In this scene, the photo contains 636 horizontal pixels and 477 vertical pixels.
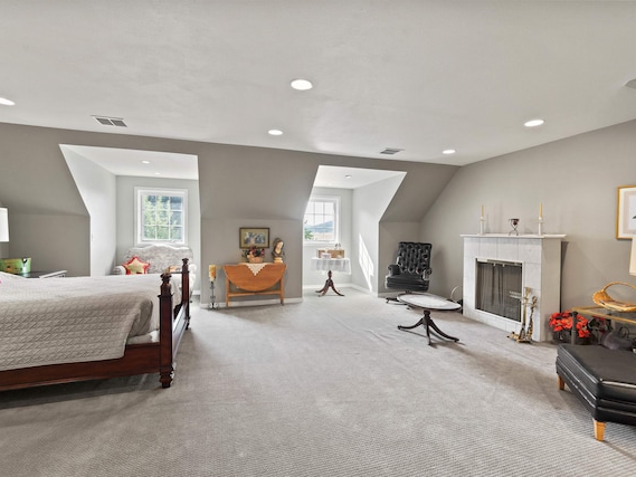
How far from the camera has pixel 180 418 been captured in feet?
6.64

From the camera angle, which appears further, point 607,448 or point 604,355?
point 604,355

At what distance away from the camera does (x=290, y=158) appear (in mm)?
4358

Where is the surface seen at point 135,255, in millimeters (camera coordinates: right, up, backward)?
(-3091, -284, -5480)

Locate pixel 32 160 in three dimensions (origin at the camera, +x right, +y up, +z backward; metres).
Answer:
(-3.30, 0.91, -3.76)

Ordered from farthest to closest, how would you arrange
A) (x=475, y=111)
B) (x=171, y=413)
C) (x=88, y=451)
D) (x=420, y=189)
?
(x=420, y=189), (x=475, y=111), (x=171, y=413), (x=88, y=451)

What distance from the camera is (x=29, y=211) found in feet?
14.2

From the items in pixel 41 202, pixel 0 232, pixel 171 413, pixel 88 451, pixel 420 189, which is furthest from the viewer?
pixel 420 189

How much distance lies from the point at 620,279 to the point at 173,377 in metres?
4.25

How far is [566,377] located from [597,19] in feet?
7.25

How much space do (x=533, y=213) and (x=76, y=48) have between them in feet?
15.4

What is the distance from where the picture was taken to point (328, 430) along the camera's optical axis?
6.20 feet

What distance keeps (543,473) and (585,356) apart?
3.05 ft

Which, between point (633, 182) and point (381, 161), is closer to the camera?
point (633, 182)

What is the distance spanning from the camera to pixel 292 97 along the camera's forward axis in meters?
2.51

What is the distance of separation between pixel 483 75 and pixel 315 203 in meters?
4.73

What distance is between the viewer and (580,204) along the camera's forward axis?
343 cm

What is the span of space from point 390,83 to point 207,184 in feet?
10.1

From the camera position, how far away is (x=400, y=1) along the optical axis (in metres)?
1.42

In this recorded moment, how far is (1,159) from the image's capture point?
145 inches

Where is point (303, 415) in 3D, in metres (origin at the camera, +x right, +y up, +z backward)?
(-0.09, -1.14, -2.06)

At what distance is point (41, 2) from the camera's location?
4.89 feet

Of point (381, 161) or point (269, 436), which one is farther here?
point (381, 161)
